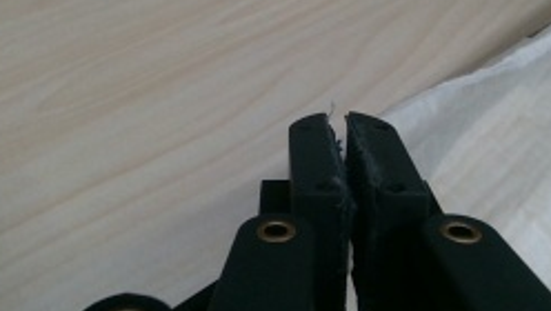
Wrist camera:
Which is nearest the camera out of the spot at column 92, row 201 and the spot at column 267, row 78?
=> the spot at column 92, row 201
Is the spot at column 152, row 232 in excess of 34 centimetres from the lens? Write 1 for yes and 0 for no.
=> 0
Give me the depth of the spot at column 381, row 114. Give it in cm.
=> approx. 21.3 centimetres
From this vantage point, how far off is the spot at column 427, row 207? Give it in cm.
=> approx. 7.9 centimetres
